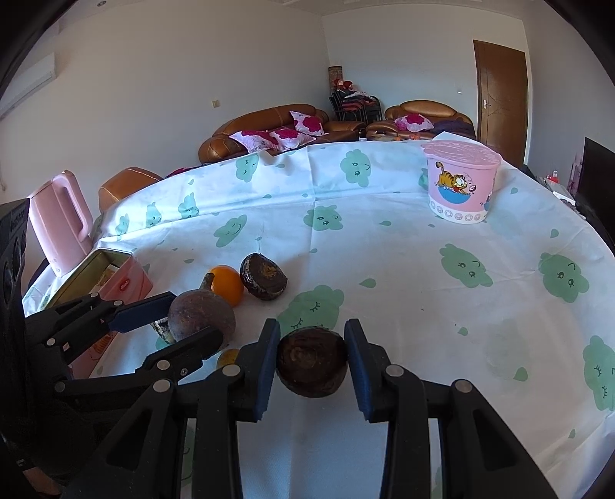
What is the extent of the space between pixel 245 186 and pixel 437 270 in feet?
0.974

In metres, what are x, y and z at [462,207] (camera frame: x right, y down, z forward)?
(0.177, -0.066, 0.227)

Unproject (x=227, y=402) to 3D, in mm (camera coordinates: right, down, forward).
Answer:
(-26, 43, 62)

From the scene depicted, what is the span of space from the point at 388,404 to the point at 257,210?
31.3cm

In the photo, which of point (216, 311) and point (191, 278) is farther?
point (191, 278)

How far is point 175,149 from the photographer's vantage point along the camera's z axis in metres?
1.950

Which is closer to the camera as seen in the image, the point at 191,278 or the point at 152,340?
the point at 152,340

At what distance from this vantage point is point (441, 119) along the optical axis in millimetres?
2457

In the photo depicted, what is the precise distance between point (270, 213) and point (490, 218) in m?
0.299

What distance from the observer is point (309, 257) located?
23.0 cm

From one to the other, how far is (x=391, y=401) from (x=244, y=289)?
16.9 cm

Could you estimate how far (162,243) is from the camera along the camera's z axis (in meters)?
0.312

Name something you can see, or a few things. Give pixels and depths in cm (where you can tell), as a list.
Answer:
- dark brown wrinkled fruit (312, 363): 10.3 cm
- pink jug (62, 219)
- cartoon cat (459, 184): 21.1 cm

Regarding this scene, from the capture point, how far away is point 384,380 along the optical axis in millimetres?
73

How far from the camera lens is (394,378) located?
2.84 inches

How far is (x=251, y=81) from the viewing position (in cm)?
228.8

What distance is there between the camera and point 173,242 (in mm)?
305
